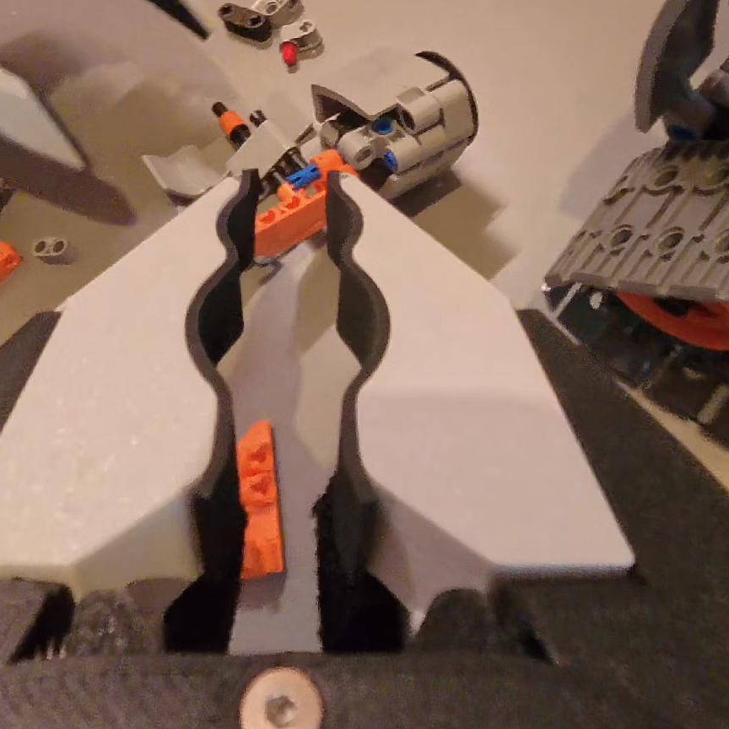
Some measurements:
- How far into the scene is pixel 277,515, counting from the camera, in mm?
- 186 millimetres.
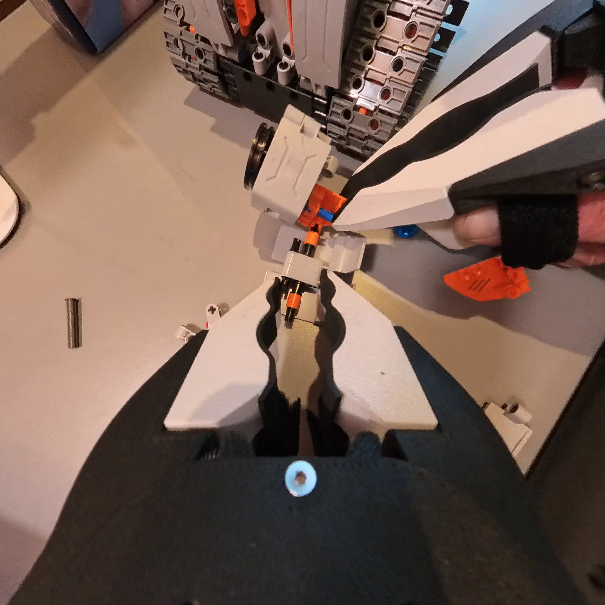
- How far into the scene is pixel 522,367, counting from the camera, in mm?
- 144 millimetres.
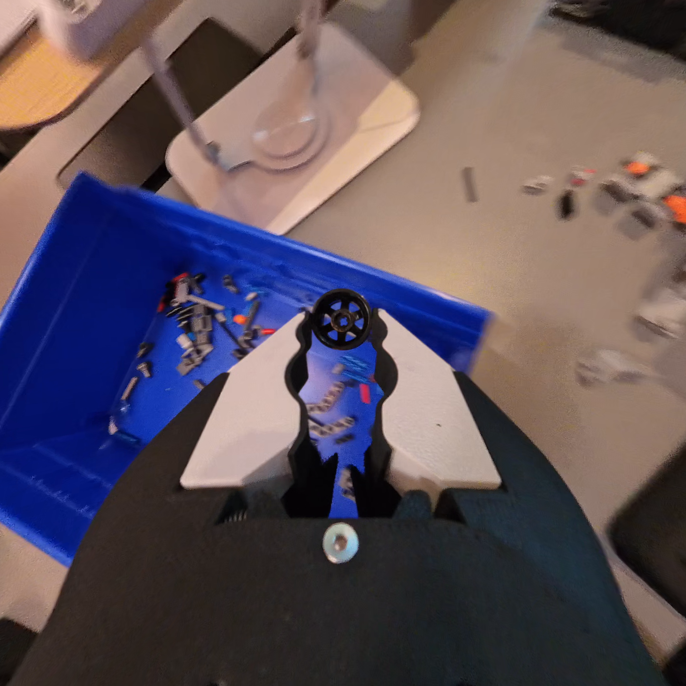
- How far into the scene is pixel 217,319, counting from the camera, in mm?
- 270 millimetres.
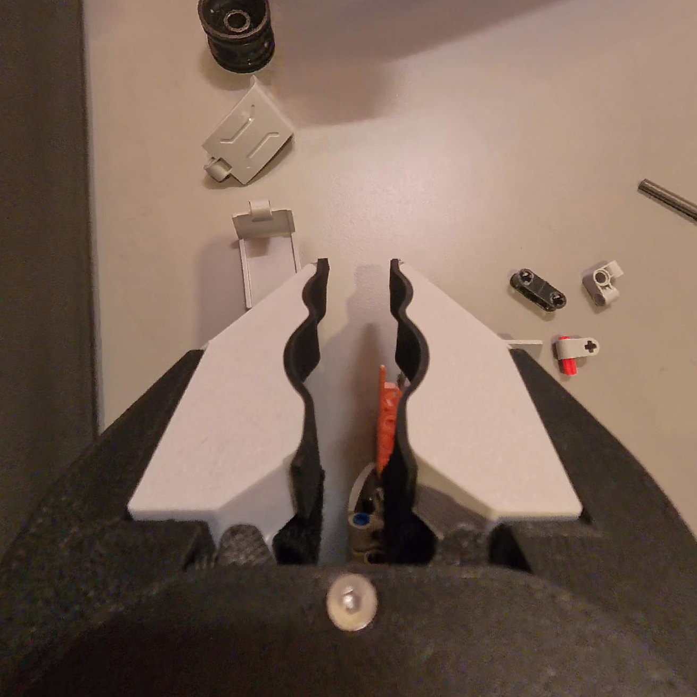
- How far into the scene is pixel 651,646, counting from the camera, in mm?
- 52 millimetres.
